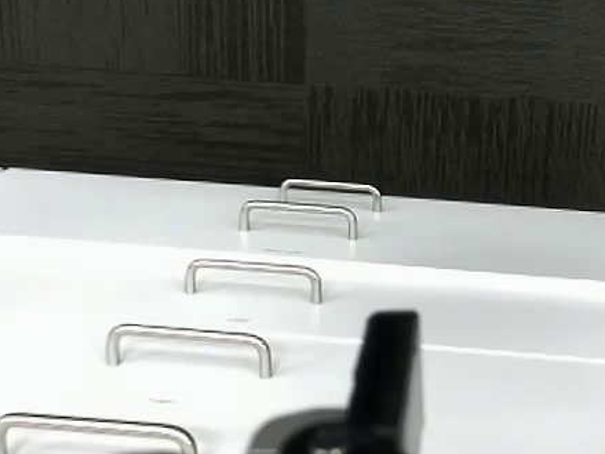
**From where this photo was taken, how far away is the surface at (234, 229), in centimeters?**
approximately 99.6 cm

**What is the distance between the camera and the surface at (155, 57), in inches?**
approximately 50.9 in

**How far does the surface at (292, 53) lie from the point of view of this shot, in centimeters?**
approximately 125.0 cm

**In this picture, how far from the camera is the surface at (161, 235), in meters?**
approximately 0.972 m

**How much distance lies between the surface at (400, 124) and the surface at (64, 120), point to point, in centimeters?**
approximately 41.8 cm

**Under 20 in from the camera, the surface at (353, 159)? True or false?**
false

